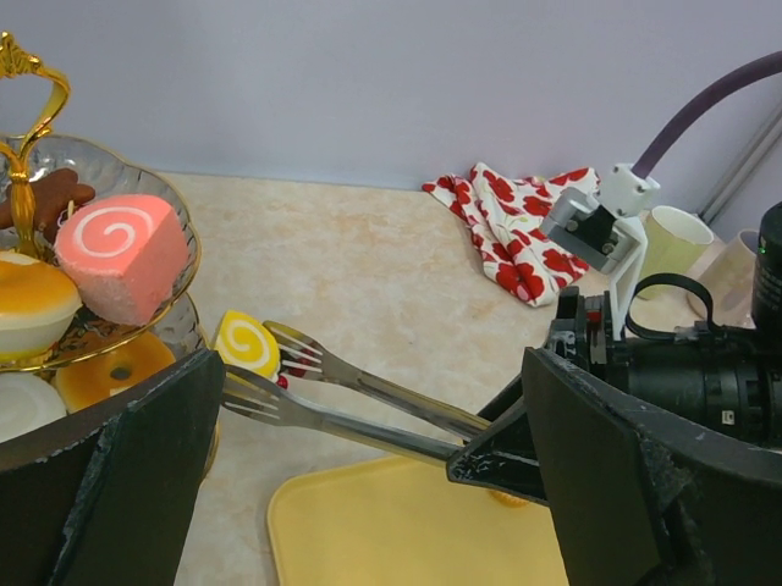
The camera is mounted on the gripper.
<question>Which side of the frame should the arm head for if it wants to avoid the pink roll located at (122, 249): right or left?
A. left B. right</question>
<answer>B</answer>
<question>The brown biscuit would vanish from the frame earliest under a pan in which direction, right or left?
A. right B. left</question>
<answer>A</answer>
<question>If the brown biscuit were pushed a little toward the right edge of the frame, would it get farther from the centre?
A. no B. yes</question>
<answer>A</answer>
